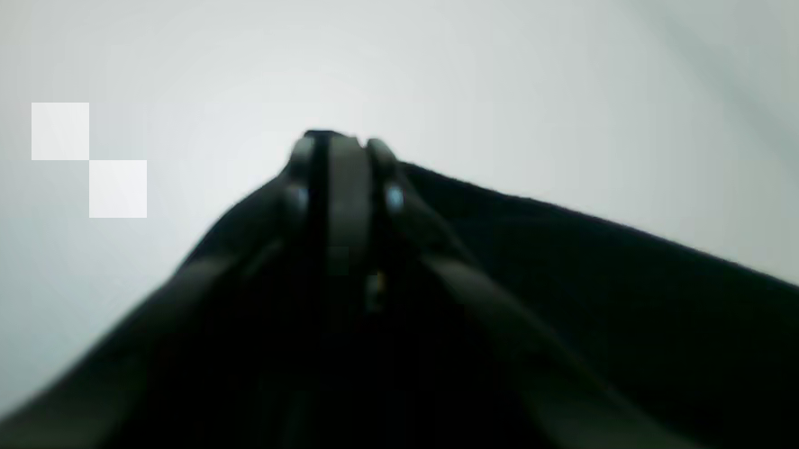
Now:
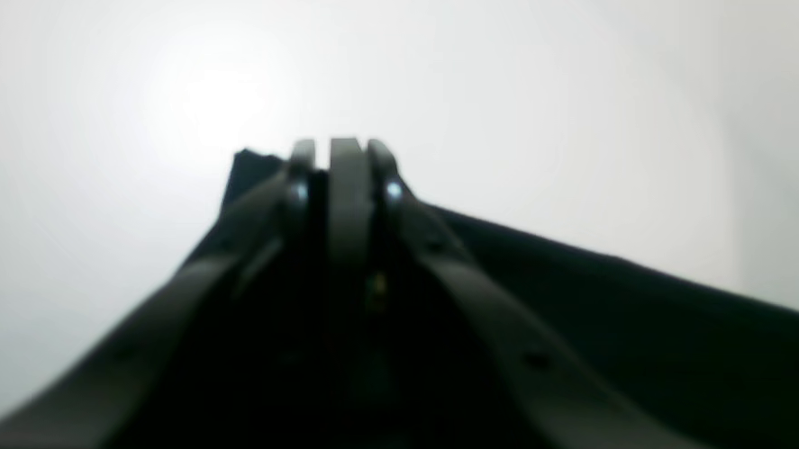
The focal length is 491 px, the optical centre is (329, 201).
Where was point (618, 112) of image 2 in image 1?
out of view
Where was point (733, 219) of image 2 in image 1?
out of view
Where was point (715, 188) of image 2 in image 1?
out of view
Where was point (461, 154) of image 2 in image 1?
out of view
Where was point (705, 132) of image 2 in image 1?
out of view
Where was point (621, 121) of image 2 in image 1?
out of view
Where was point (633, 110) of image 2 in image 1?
out of view
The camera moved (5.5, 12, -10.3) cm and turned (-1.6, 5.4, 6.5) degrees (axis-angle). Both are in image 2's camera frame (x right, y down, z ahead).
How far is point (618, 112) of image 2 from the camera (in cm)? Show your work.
Same point in image 1: out of view, so can't triangulate
Depth by eye ~ 26.2 cm
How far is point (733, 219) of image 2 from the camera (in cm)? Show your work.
Same point in image 1: out of view, so can't triangulate
Depth by eye ~ 26.1 cm
